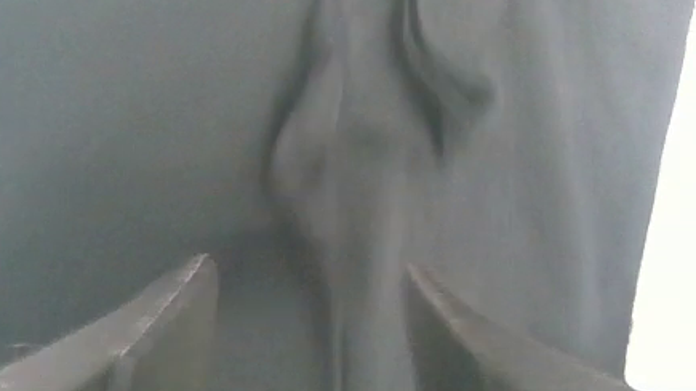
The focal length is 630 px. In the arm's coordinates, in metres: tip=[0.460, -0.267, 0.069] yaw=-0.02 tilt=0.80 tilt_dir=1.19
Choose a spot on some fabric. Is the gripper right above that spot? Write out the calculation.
Fabric: pixel (324, 52)
Where the gripper would land: (265, 249)
Offset right in the picture ≈ 0.017 m
Offset up in the picture ≈ 0.055 m
Picture right, in the arm's axes = (cos(yaw), sin(yaw)) = (cos(-0.02), sin(-0.02)) = (1.000, -0.020)
Picture up, in the arm's axes = (-sin(yaw), cos(yaw)) = (0.020, 1.000)
Move = offset right * picture right + offset up * picture up = 0.017 * (1.000, -0.020) + 0.055 * (0.020, 1.000) = (0.018, 0.055) m
New position = tip + move = (0.460, -0.267) + (0.018, 0.055) = (0.478, -0.212) m
Distance to move = sqrt(0.018^2 + 0.055^2) = 0.058 m
Lined up (within 0.02 m)? 0.058 >= 0.02, so no
